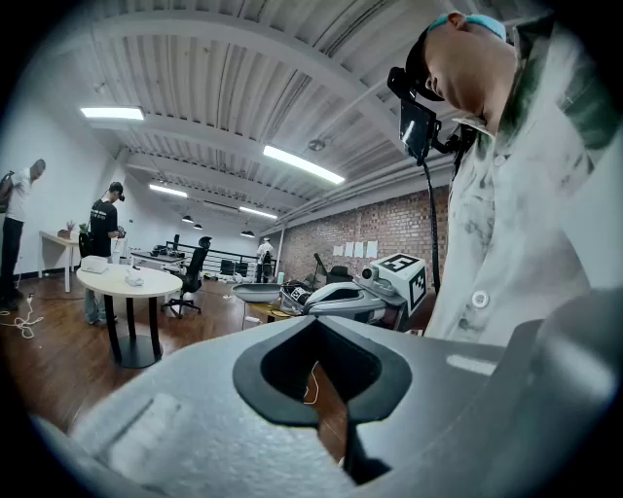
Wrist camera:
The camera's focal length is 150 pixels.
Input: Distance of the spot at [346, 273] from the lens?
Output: about 240.6 centimetres
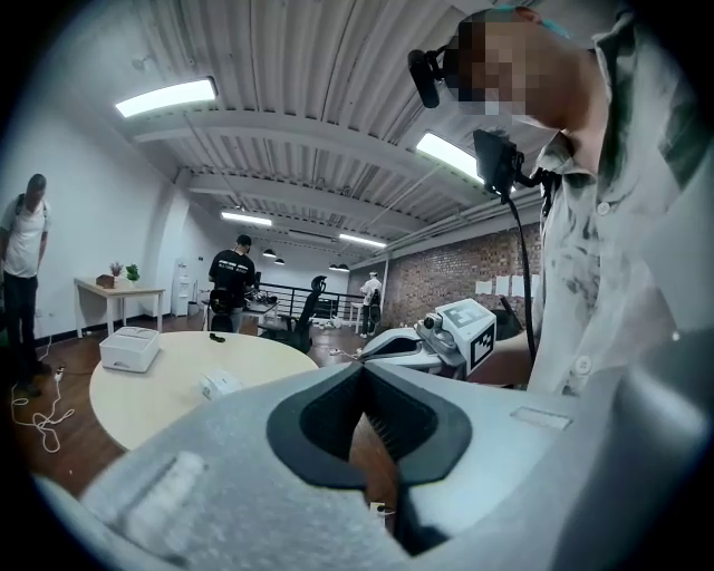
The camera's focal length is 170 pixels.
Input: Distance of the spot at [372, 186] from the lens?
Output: about 273.8 centimetres
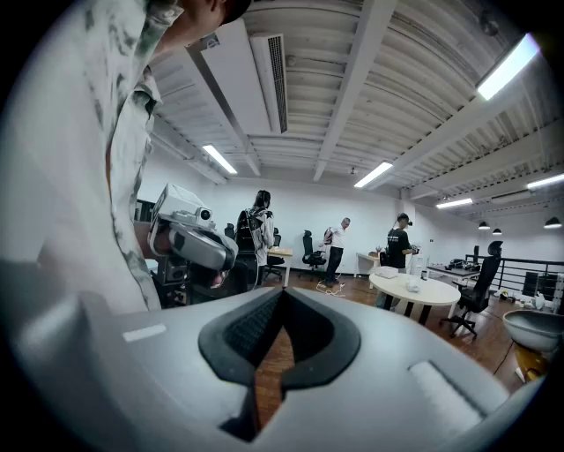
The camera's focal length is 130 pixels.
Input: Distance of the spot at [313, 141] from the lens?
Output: about 239.4 centimetres
